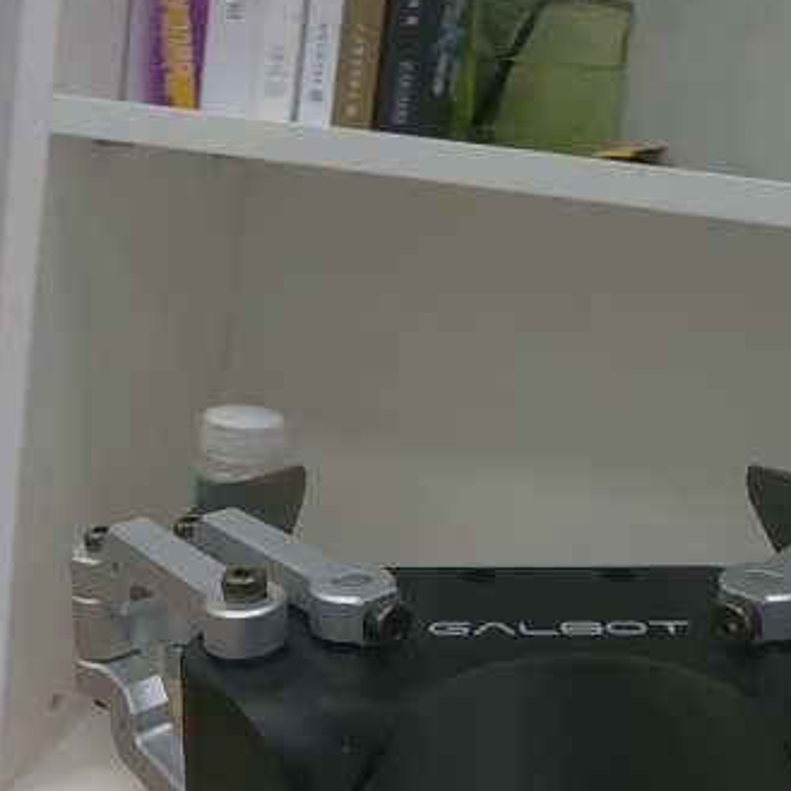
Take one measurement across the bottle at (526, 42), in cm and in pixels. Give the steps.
Actual span ~ 8.4 cm
Edges: (470, 36), (625, 55)
Apparent span = sqrt((625 - 470)**2 + (55 - 36)**2) = 156 px
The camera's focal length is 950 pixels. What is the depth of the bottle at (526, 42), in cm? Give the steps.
Depth = focal length * actual span / apparent span = 950 * 8.4 / 156 = 51.2 cm
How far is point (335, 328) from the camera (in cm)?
66.0
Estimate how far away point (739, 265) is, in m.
0.621
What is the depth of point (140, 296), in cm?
53.2
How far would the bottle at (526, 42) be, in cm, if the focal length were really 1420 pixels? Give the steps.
Depth = focal length * actual span / apparent span = 1420 * 8.4 / 156 = 76.5 cm
